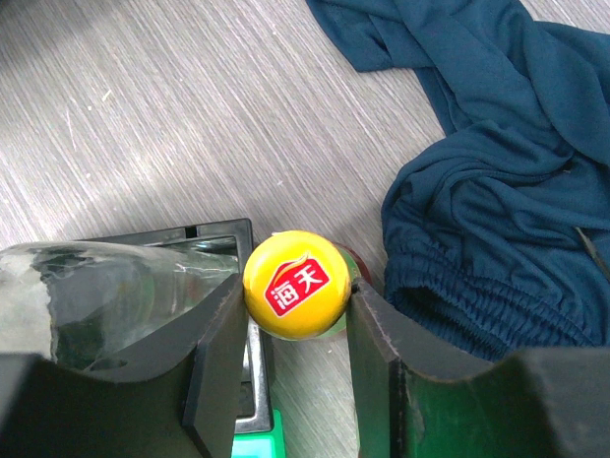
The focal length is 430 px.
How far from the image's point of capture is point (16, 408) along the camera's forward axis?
0.032m

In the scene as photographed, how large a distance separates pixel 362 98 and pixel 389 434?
29.0cm

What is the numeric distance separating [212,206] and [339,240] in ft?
0.332

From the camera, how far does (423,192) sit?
0.912ft

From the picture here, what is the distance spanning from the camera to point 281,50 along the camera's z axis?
334 millimetres

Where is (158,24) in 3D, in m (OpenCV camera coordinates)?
(-0.119, -0.167, 0.346)

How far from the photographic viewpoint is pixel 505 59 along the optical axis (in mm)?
279

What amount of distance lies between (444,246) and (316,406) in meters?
0.146

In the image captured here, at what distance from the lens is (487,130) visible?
0.931 ft

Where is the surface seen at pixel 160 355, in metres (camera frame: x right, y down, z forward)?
(-0.027, 0.023, 0.078)

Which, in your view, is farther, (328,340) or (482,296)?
(328,340)

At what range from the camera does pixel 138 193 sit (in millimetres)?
334

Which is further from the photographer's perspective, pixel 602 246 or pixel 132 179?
pixel 132 179

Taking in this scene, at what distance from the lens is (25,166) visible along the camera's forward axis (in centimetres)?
34.5

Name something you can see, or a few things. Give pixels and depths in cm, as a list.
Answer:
- dark bottle [295,276]: 12.6 cm
- crumpled blue cloth [532,158]: 26.8 cm

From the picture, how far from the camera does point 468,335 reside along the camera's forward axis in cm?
27.6

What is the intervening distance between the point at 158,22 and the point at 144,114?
0.078 meters

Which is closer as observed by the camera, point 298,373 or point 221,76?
point 298,373
